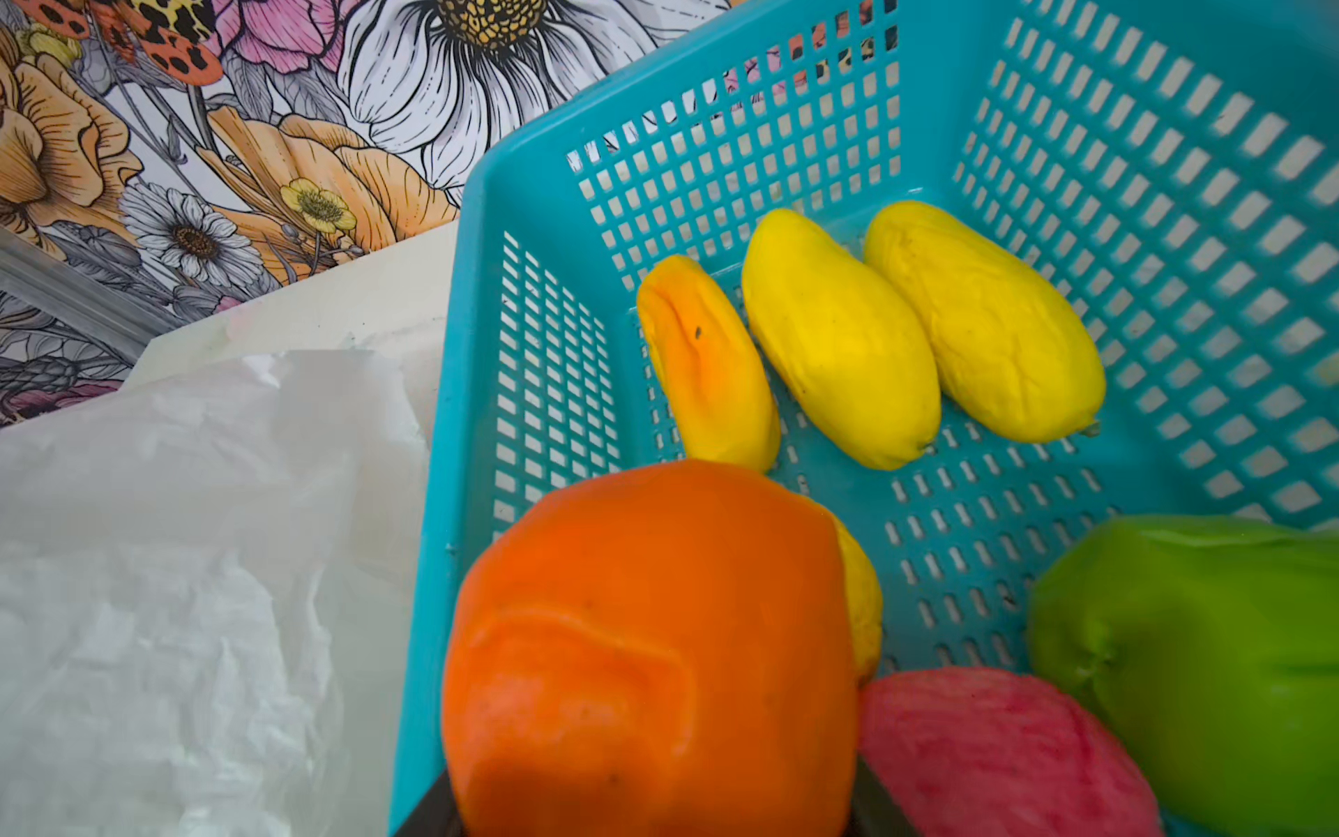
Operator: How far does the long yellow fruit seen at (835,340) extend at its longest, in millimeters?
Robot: ~114 millimeters.
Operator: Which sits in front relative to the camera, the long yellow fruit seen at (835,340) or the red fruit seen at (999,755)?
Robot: The red fruit.
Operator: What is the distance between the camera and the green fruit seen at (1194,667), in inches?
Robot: ~4.2 inches.
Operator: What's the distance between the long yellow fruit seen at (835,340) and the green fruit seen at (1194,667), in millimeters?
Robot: ~124 millimeters.
